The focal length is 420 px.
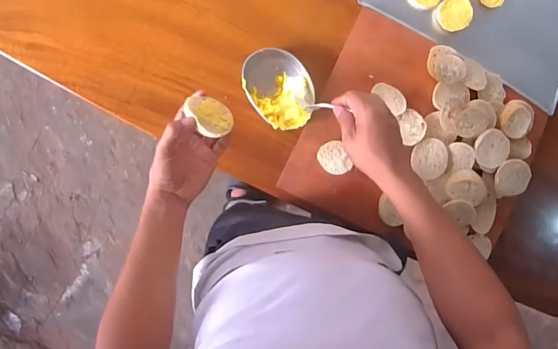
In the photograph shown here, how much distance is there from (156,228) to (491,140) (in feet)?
1.78

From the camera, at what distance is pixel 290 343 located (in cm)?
31.0

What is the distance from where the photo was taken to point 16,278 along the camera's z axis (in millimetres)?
1481

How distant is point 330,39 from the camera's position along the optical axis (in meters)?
0.69

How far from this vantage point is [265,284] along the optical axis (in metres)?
0.42

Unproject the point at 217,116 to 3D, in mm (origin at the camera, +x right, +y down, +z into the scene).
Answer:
(-78, -74, 522)

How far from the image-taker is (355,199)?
2.253ft

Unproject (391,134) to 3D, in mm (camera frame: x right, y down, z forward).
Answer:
(144, -50, 522)

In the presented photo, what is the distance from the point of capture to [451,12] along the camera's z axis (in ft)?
2.17

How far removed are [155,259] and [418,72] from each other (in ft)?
1.69

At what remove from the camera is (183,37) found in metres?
0.68

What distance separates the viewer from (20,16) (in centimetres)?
66.0

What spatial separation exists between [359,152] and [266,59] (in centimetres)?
26.1

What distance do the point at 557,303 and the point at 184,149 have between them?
0.84 meters

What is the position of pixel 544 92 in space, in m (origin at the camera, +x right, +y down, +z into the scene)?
(0.529, -0.151, 0.695)

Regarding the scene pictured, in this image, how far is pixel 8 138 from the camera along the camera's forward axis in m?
1.44

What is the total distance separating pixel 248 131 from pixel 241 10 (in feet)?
0.71
